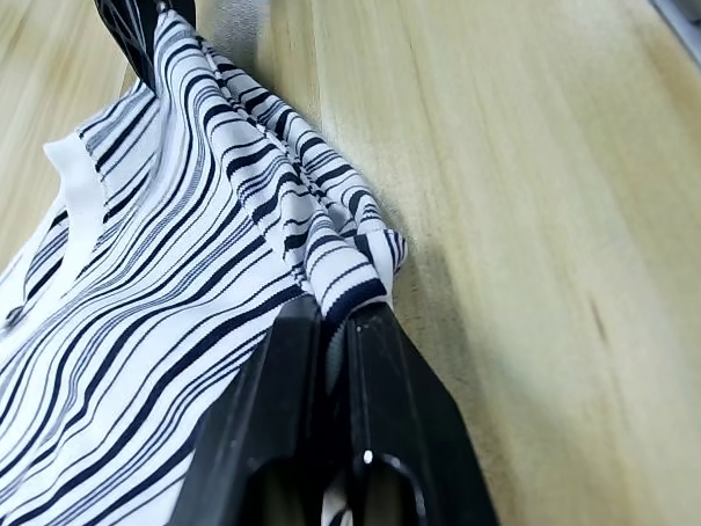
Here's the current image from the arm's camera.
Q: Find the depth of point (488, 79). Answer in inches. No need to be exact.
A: 5 inches
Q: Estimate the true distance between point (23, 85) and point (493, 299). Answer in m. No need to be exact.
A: 0.49 metres
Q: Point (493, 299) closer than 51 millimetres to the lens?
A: Nope
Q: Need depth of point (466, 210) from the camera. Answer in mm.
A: 113 millimetres
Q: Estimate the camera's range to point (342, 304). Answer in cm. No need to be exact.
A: 8 centimetres
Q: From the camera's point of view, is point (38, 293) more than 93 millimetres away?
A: Yep
